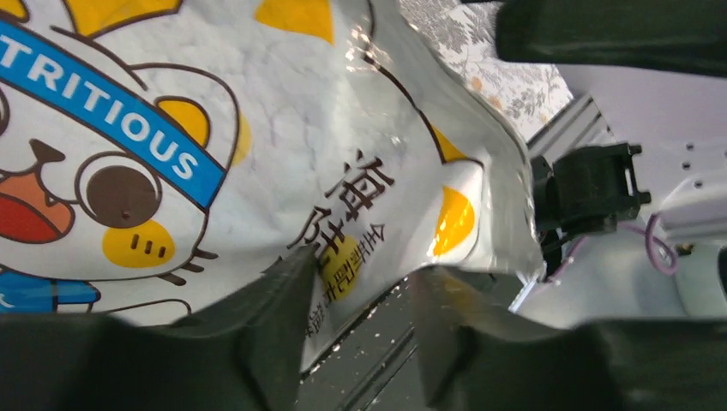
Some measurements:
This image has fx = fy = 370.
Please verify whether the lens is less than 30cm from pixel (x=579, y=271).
Nope.
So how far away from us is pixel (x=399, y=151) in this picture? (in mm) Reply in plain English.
Relative to the camera, pixel (x=399, y=151) sits at a depth of 124mm.
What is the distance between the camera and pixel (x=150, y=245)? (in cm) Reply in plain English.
Pixel (x=150, y=245) lies at roughly 12.7cm from the camera.
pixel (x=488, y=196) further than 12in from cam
Nope.
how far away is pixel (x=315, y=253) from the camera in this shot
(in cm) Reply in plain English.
From the lens, pixel (x=315, y=253) is about 14.6cm away.
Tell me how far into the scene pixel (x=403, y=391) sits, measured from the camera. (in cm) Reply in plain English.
The estimated depth of pixel (x=403, y=391) from the camera is 35.3cm.
